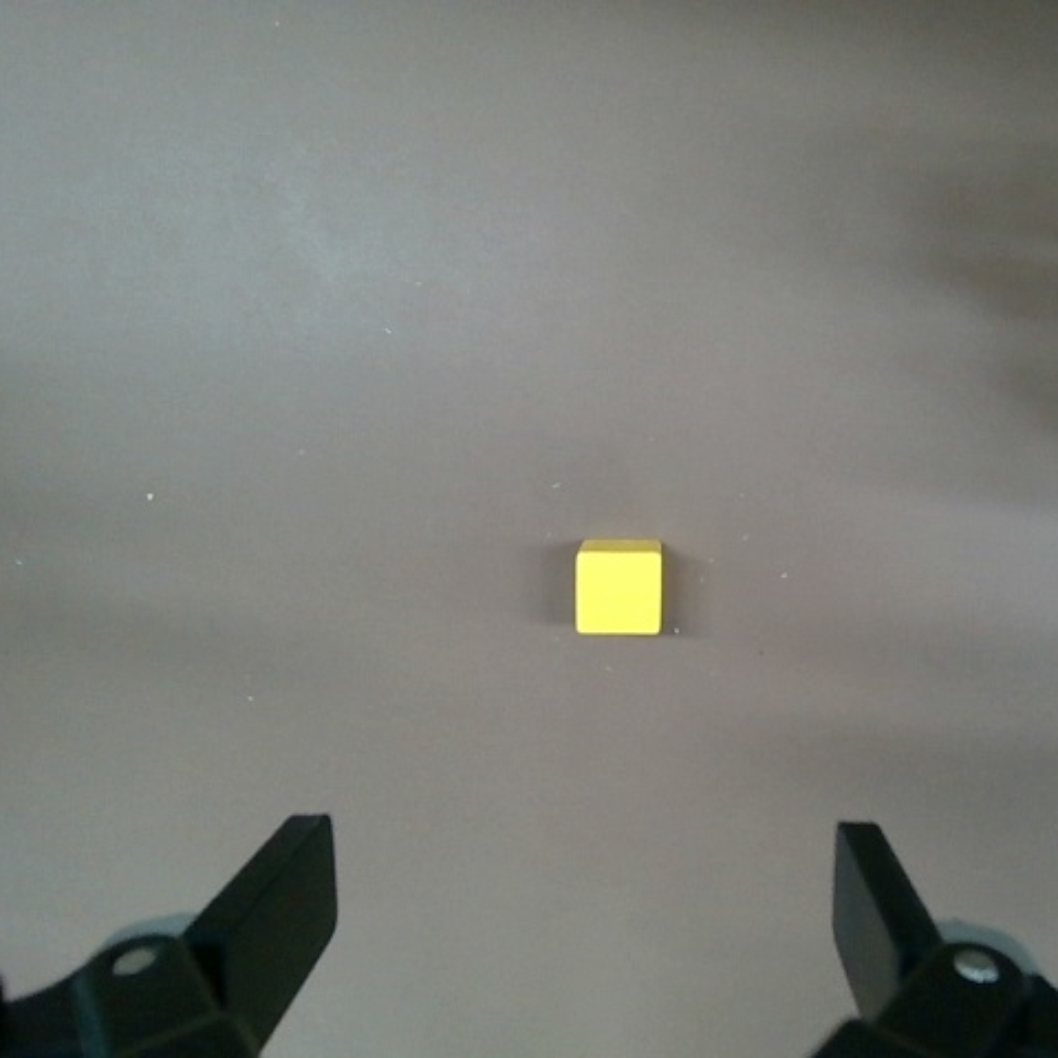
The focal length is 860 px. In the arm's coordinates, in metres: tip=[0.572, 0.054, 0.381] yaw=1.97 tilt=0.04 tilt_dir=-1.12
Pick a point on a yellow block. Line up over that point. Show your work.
Yellow block: at (616, 571)
Going straight down, the gripper lands at: (647, 565)
Gap right in the image: about -0.019 m
Gap up in the image: about -0.004 m
Image right, in the arm's axes = (cos(yaw), sin(yaw)) = (cos(1.97), sin(1.97)) = (-0.389, 0.921)
Image up, in the arm's axes = (-sin(yaw), cos(yaw)) = (-0.921, -0.389)
Move = gap right * image right + gap up * image up = -0.019 * (-0.389, 0.921) + (-0.004) * (-0.921, -0.389) = (0.011, -0.016) m
Target = tip + move = (0.572, 0.054) + (0.011, -0.016) = (0.583, 0.038) m
Distance to move = sqrt(0.011^2 + (-0.016)^2) = 0.019 m
Lined up to begin with (within 0.02 m)? 0.019 < 0.02, so yes
